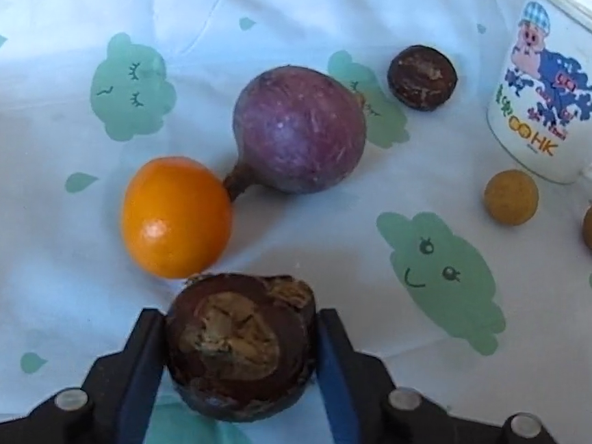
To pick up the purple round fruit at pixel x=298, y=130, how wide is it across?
About 4.7 cm
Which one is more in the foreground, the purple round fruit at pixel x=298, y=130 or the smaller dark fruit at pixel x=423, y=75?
The purple round fruit
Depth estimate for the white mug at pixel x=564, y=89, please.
About 15.2 cm
